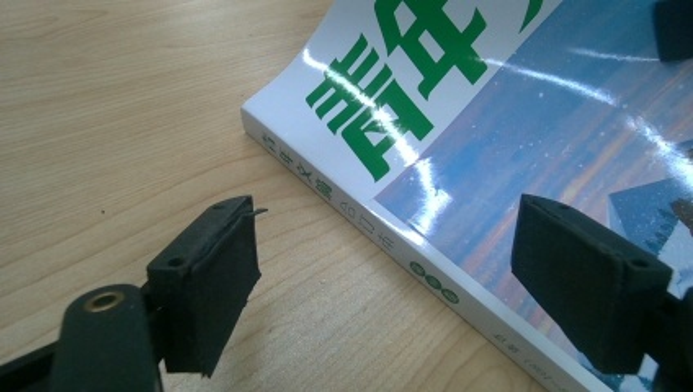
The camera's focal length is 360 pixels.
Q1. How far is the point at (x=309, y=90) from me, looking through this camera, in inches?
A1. 6.4

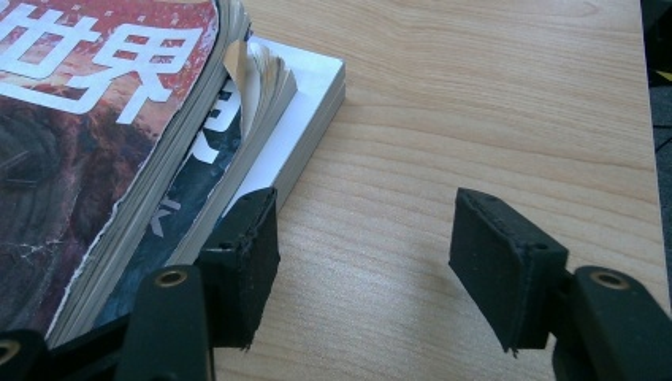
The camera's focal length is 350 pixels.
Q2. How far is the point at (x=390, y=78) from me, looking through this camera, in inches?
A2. 6.1

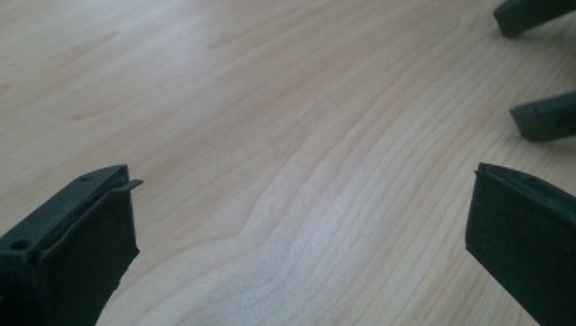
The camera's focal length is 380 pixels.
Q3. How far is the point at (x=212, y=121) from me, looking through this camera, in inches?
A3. 7.9

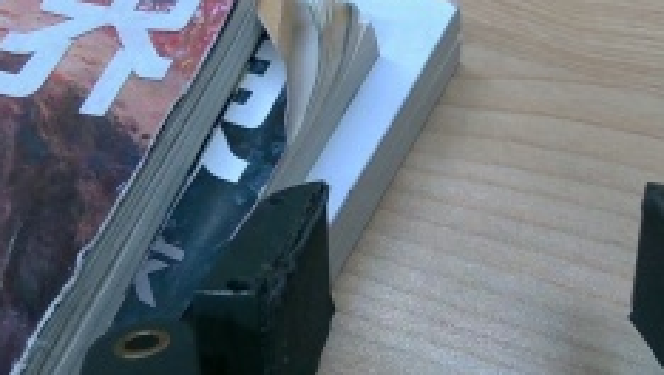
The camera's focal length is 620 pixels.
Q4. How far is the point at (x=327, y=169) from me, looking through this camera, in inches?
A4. 4.9

